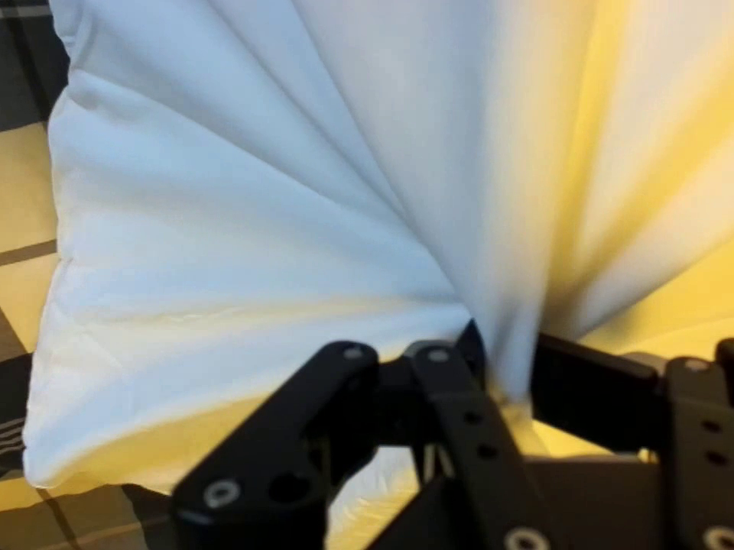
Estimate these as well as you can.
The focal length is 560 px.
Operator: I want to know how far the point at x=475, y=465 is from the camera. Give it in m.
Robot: 0.085 metres.
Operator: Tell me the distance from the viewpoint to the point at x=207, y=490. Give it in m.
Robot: 0.087 metres.
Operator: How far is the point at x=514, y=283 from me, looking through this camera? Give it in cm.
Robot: 12.2 centimetres.
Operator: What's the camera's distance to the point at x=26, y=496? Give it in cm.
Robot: 64.5 centimetres.
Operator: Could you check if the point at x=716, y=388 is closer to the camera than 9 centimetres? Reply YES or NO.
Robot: NO.
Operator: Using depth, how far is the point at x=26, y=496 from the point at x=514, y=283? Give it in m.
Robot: 0.714 metres.
